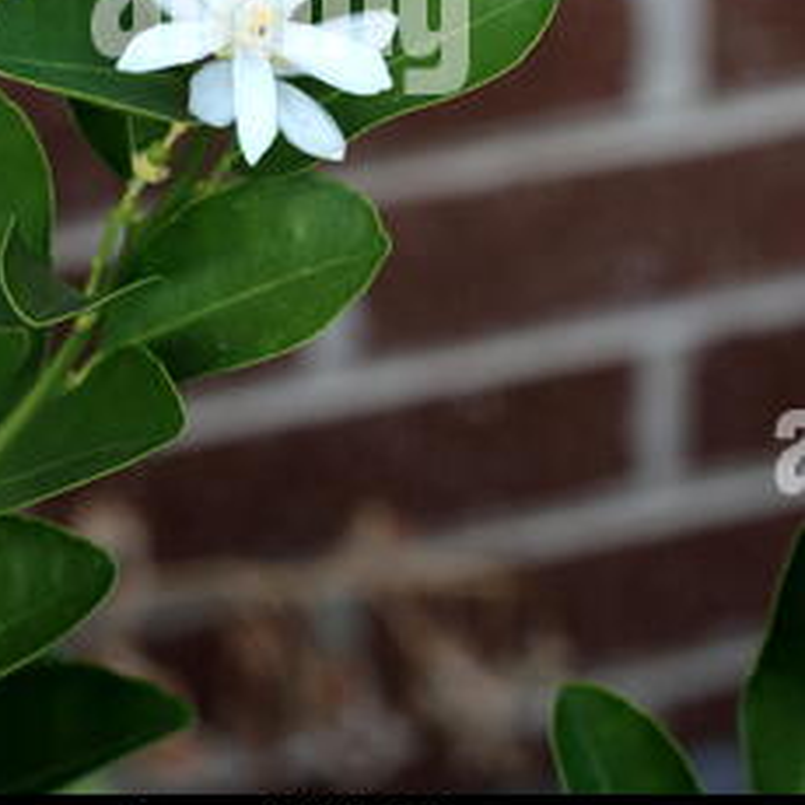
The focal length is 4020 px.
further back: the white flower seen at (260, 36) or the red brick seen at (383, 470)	The red brick
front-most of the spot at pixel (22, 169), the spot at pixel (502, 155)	The spot at pixel (22, 169)
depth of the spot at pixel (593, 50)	1.22 m
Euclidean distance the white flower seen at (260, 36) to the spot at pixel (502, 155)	0.70 m
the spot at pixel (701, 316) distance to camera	1.30 m
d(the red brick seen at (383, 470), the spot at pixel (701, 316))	0.11 m
